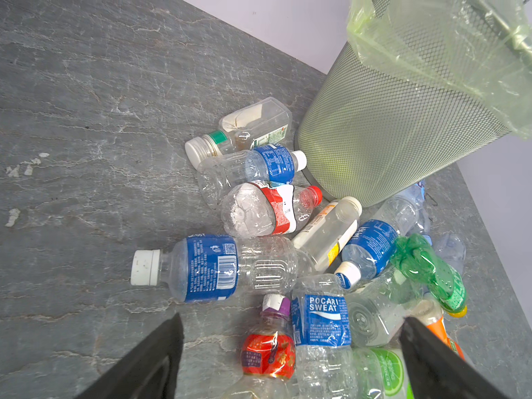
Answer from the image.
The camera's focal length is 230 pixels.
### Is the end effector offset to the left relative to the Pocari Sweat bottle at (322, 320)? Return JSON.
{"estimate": true}

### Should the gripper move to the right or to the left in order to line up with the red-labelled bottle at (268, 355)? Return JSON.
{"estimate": "left"}

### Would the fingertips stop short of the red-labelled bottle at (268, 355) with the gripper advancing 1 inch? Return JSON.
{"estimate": true}

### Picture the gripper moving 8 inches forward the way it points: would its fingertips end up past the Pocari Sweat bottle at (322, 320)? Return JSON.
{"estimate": true}

